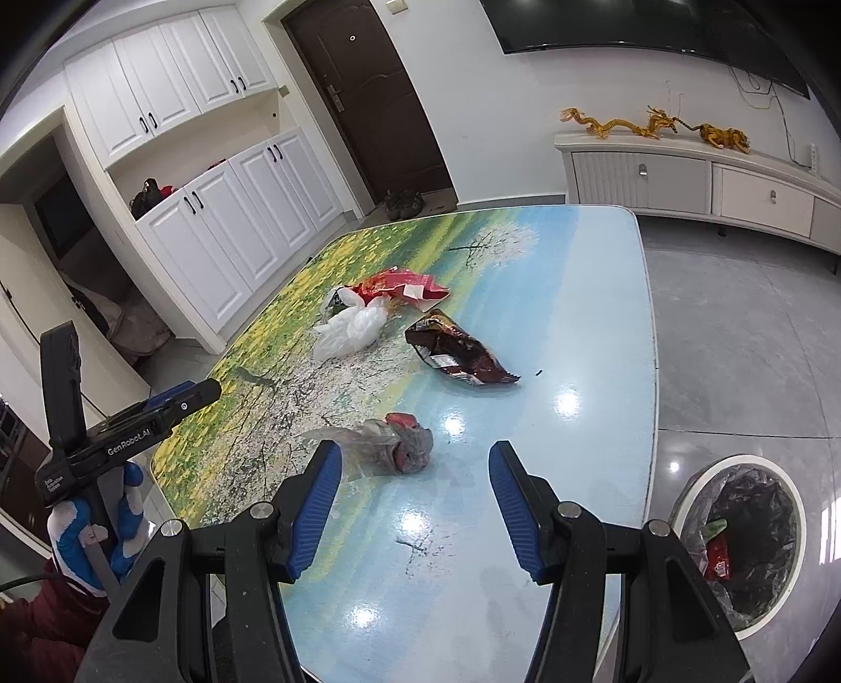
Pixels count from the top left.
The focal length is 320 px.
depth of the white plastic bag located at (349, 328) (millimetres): 324
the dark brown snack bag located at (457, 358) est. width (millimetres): 36
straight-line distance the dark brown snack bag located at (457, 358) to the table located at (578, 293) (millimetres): 140
